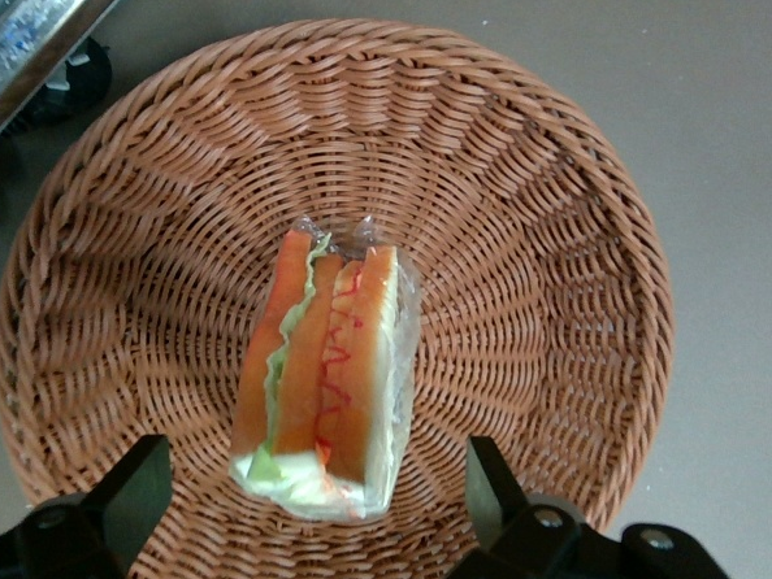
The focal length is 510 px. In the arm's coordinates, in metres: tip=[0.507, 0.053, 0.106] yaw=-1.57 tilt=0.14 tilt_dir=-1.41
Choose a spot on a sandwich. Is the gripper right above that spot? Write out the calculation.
Sandwich: at (325, 375)
Where the gripper would land: (322, 445)
Gap right in the image ≈ 0.002 m
Gap up in the image ≈ 0.024 m
Image right, in the arm's axes = (cos(yaw), sin(yaw)) = (cos(-1.57), sin(-1.57)) = (0.001, -1.000)
Image up, in the arm's axes = (-sin(yaw), cos(yaw)) = (1.000, 0.001)
Move = gap right · image right + gap up · image up = 0.002 · (0.001, -1.000) + 0.024 · (1.000, 0.001) = (0.024, -0.002) m
Goal = tip + move = (0.507, 0.053) + (0.024, -0.002) = (0.531, 0.051) m
Length of the move = √(0.024² + (-0.002)²) = 0.024 m
Lined up (within 0.02 m)? 0.024 ≥ 0.02, so no
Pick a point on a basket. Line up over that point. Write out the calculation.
Basket: at (553, 266)
Where the gripper would land: (322, 445)
Gap right in the image ≈ 0.125 m
Gap up in the image ≈ 0.047 m
Image right, in the arm's axes = (cos(yaw), sin(yaw)) = (cos(-1.57), sin(-1.57)) = (0.001, -1.000)
Image up, in the arm's axes = (-sin(yaw), cos(yaw)) = (1.000, 0.001)
Move = gap right · image right + gap up · image up = 0.125 · (0.001, -1.000) + 0.047 · (1.000, 0.001) = (0.047, -0.125) m
Goal = tip + move = (0.507, 0.053) + (0.047, -0.125) = (0.554, -0.072) m
Length of the move = √(0.047² + (-0.125)²) = 0.134 m
Lined up already (within 0.02 m)? 0.134 ≥ 0.02, so no
